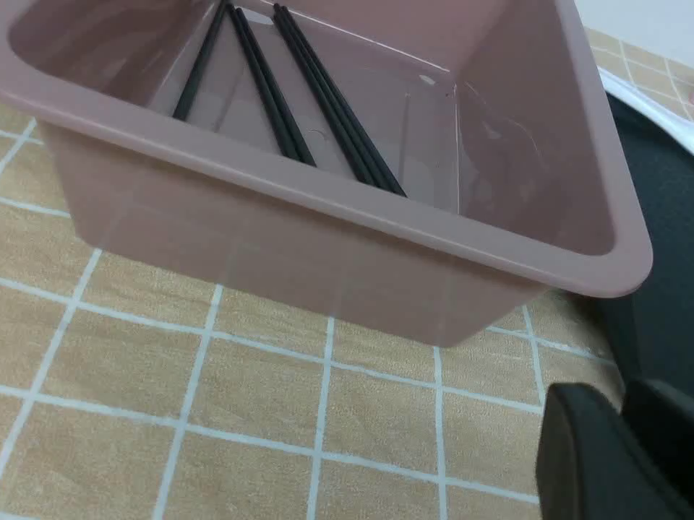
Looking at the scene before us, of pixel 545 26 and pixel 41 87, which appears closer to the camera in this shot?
pixel 41 87

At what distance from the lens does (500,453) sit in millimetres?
247

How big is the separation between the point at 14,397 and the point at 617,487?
179mm

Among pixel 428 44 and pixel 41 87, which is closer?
pixel 41 87

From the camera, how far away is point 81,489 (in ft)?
0.620

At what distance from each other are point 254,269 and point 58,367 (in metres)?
0.072

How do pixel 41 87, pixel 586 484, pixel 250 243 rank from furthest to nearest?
pixel 250 243
pixel 41 87
pixel 586 484

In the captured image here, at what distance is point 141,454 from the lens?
201mm

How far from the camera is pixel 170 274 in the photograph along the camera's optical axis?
251mm

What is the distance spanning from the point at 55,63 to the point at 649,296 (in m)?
0.294

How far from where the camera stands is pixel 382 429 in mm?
237

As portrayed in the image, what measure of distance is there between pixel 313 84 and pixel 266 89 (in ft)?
0.108

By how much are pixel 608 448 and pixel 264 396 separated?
153mm

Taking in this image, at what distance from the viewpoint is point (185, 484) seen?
20.0cm

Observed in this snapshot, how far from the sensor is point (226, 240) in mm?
223

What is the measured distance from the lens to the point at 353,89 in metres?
0.388

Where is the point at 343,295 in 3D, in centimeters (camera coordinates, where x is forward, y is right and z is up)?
(24.4, -0.1, -1.3)

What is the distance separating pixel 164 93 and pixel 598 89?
206 millimetres

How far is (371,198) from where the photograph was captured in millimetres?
183

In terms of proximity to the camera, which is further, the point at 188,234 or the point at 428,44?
the point at 428,44

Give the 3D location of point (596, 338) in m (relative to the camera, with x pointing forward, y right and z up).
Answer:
(0.312, 0.120, -0.038)

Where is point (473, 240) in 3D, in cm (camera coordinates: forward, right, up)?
(18.6, 3.6, 0.6)

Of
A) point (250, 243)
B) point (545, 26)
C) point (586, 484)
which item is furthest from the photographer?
point (545, 26)
